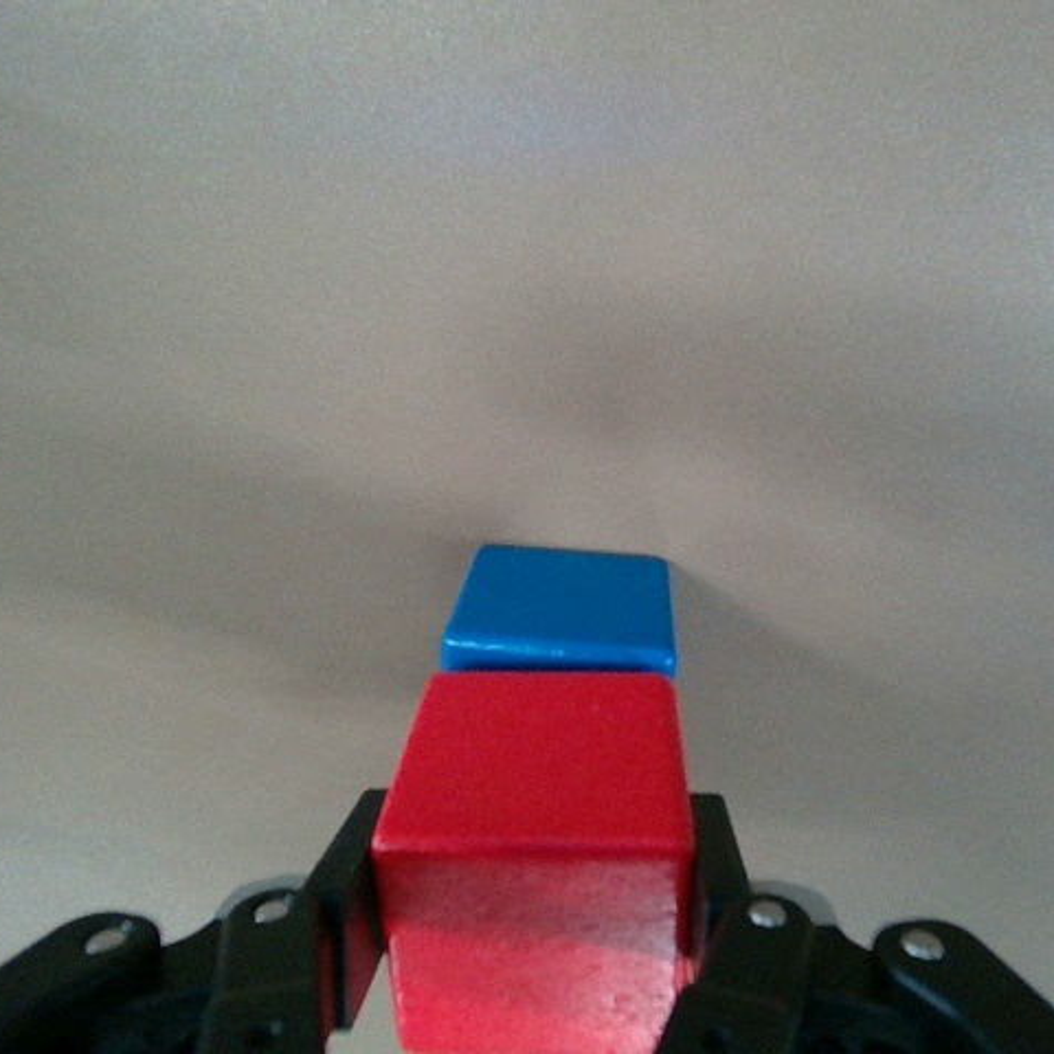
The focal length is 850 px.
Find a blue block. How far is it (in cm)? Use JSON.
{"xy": [539, 609], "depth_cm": 19.4}
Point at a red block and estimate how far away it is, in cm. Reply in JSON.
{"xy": [534, 835], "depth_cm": 13.6}
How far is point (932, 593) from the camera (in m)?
0.22
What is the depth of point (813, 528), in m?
0.22
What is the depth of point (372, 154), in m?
0.18
